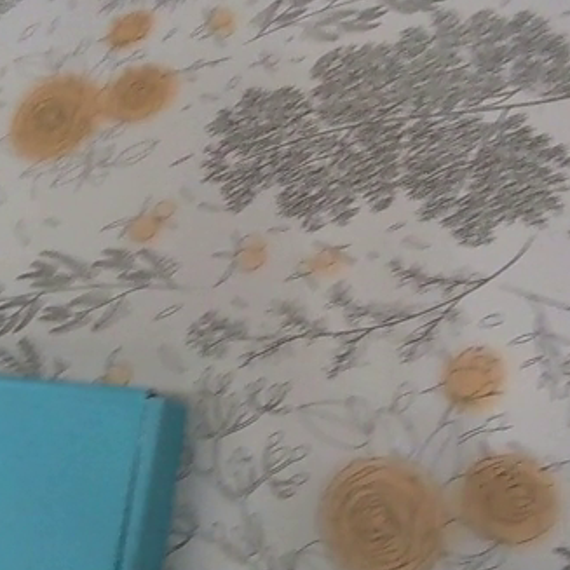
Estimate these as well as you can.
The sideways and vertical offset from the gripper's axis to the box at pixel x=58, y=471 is 2.8 in to the left and 3.7 in down.
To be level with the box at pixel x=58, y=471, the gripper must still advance 3.7 in.
